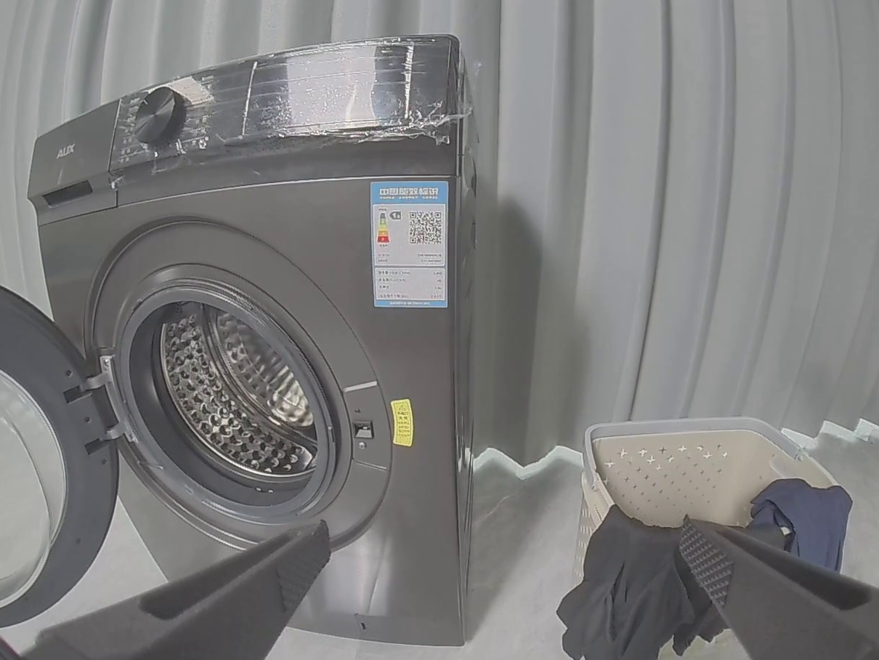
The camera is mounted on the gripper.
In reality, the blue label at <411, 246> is 6.7 centimetres wide.
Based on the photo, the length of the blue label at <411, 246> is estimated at 11.0 centimetres.
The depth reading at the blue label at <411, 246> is 31.7 centimetres.
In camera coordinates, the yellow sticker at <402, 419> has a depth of 37.2 centimetres.
